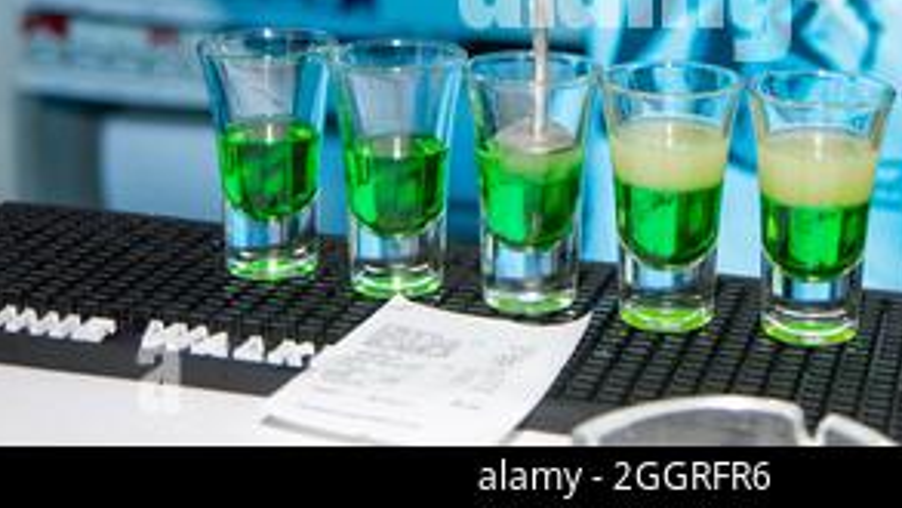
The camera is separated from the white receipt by 759 millimetres.
